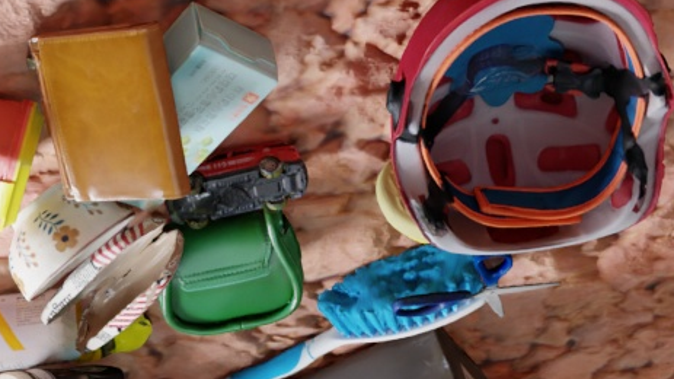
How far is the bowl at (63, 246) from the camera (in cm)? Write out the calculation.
Edge pixels: (25, 298), (129, 206)
Physical size across the view ≈ 11.4 cm
Size in the image = √((129 - 25)² + (298 - 206)²) = 139 px
Focal length ≈ 1340 px
Distance = focal length × physical size / size in the image = 1340 × 11.4 / 139 = 109.9 cm
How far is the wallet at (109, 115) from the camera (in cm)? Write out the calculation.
Edge pixels: (108, 28), (141, 206)
Physical size across the view ≈ 13.3 cm
Size in the image = √((141 - 108)² + (206 - 28)²) = 181 px
Distance = focal length × physical size / size in the image = 1340 × 13.3 / 181 = 98.5 cm
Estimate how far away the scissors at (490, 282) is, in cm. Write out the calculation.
Edge pixels: (393, 309), (558, 283)
Physical size across the view ≈ 14.9 cm
Size in the image = √((558 - 393)² + (309 - 283)²) = 167 px
Distance = focal length × physical size / size in the image = 1340 × 14.9 / 167 = 119.6 cm
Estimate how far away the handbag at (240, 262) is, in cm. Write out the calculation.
Edge pixels: (161, 295), (303, 295)
Physical size across the view ≈ 12.4 cm
Size in the image = 303 - 161 = 142 px
Distance = focal length × physical size / size in the image = 1340 × 12.4 / 142 = 117.0 cm
